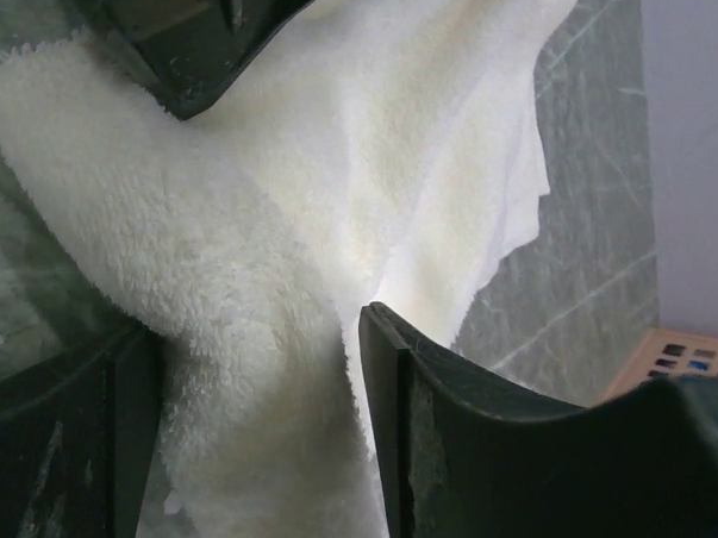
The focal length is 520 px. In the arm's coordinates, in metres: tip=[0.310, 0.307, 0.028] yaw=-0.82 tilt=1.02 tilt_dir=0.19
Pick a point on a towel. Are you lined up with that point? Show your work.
Towel: at (339, 193)
Where the gripper would land, going straight down: (264, 314)
Offset right in the picture ~ 0.029 m
Offset up in the picture ~ 0.035 m
Picture right, in the arm's axes = (cos(yaw), sin(yaw)) = (cos(-0.82), sin(-0.82)) = (0.682, -0.731)
Picture up, in the arm's axes = (-sin(yaw), cos(yaw)) = (0.731, 0.682)
Move = offset right * picture right + offset up * picture up = 0.029 * (0.682, -0.731) + 0.035 * (0.731, 0.682) = (0.045, 0.003) m
Goal = tip + move = (0.310, 0.307) + (0.045, 0.003) = (0.355, 0.310) m
Distance to move = sqrt(0.045**2 + 0.003**2) = 0.045 m
Lined up (within 0.02 m)? 0.045 >= 0.02, so no
